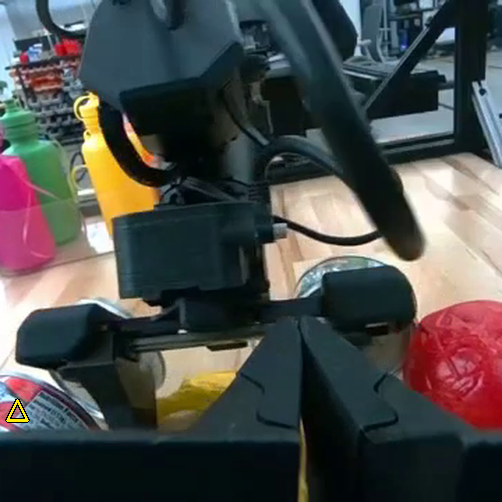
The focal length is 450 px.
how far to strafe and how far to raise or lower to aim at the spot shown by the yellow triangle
Translate 123 mm to the left and 85 mm down.

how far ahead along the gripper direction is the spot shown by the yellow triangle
About 76 mm, forward only.

